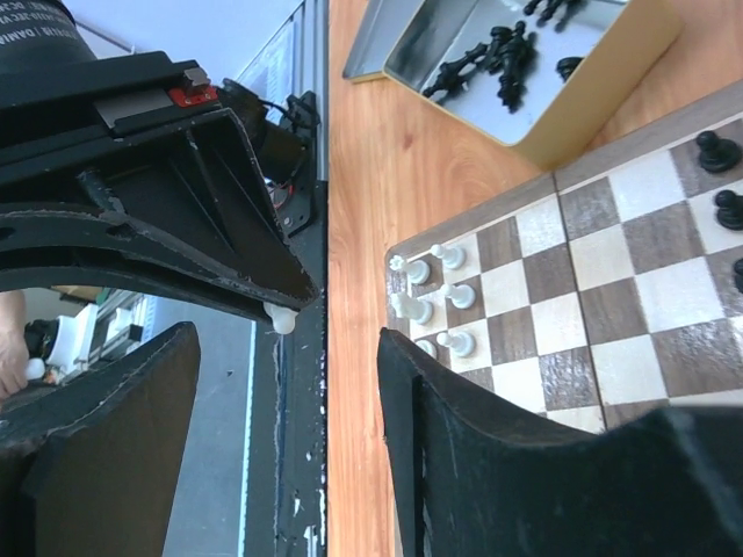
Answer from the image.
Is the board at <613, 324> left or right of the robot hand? The board at <613, 324>? right.
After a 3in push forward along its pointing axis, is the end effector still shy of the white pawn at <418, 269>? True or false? True.
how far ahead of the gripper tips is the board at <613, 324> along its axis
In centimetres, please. 6.1cm forward.
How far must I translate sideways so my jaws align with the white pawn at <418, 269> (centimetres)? It comes to 8.7cm right.
